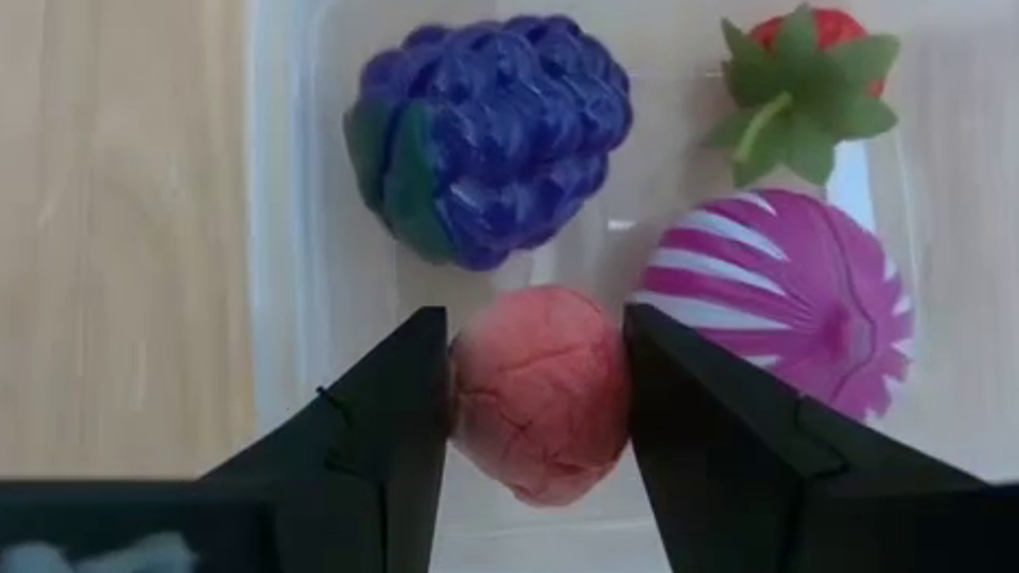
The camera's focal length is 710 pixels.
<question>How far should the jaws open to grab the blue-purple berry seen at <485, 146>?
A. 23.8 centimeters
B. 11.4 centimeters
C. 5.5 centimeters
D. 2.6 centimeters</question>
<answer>C</answer>
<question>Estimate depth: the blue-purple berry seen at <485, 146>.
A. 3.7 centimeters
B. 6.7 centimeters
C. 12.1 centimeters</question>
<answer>C</answer>
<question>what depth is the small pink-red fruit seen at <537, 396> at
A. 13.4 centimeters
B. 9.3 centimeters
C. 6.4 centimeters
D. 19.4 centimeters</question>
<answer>B</answer>
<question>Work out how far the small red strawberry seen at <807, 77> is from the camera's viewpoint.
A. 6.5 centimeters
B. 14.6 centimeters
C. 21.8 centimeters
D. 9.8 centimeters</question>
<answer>B</answer>
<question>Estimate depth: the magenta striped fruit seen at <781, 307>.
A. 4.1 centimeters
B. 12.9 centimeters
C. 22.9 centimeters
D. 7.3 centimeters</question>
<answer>B</answer>
